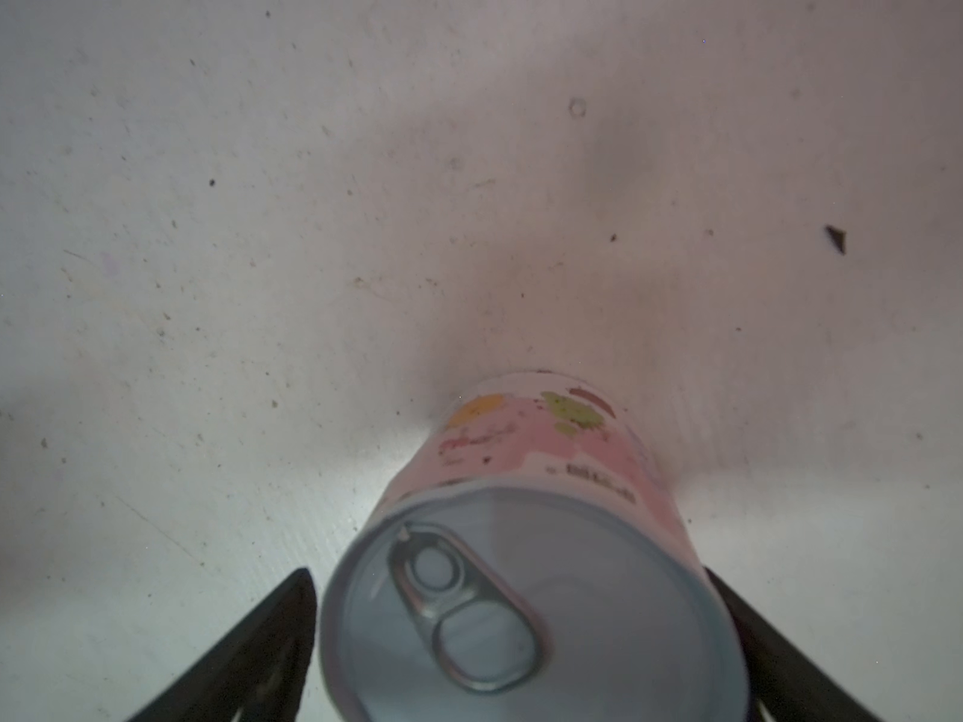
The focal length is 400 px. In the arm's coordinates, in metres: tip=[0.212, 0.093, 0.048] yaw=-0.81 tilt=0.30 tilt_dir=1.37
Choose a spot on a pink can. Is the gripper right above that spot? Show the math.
Pink can: pixel (522, 597)
Going straight down, the gripper lands at: (487, 590)
Gap right in the picture ≈ 0.009 m
Gap up in the picture ≈ 0.019 m
Picture right, in the arm's axes = (cos(yaw), sin(yaw)) = (cos(-0.81), sin(-0.81)) = (0.689, -0.724)
Picture up, in the arm's axes = (-sin(yaw), cos(yaw)) = (0.724, 0.689)
Move = gap right × picture right + gap up × picture up = 0.009 × (0.689, -0.724) + 0.019 × (0.724, 0.689) = (0.020, 0.007) m
New position = tip + move = (0.212, 0.093) + (0.020, 0.007) = (0.232, 0.100) m
Length of the move = √(0.020² + 0.007²) = 0.021 m
Lined up (within 0.02 m)? 0.021 ≥ 0.02, so no
